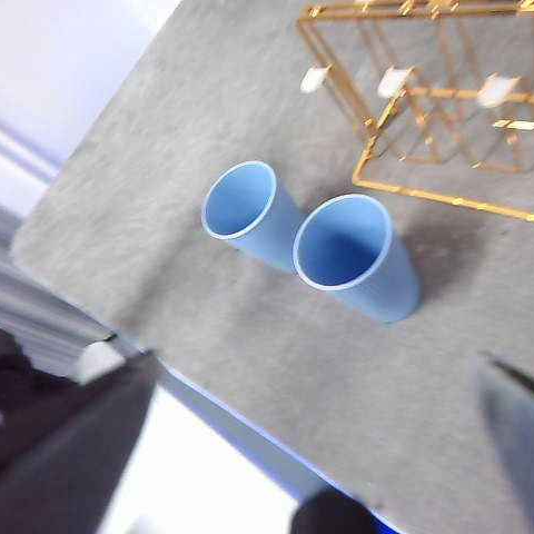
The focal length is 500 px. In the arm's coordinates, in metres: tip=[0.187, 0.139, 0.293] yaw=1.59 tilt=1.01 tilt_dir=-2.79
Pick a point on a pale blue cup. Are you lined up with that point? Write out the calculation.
Pale blue cup: at (350, 255)
Where the gripper would land if lowered vertically: (507, 498)
Gap right in the image ≈ -0.093 m
Gap up in the image ≈ 0.200 m
Image right, in the arm's axes = (cos(yaw), sin(yaw)) = (cos(1.59), sin(1.59)) = (-0.019, 1.000)
Image up, in the arm's axes = (-sin(yaw), cos(yaw)) = (-1.000, -0.019)
Move = gap right × image right + gap up × image up = -0.093 × (-0.019, 1.000) + 0.200 × (-1.000, -0.019) = (-0.198, -0.097) m
Target = tip + move = (0.187, 0.139) + (-0.198, -0.097) = (-0.011, 0.042) m
Distance to move = √((-0.198)² + (-0.097)²) = 0.220 m
Lined up (within 0.02 m)? 0.220 ≥ 0.02, so no
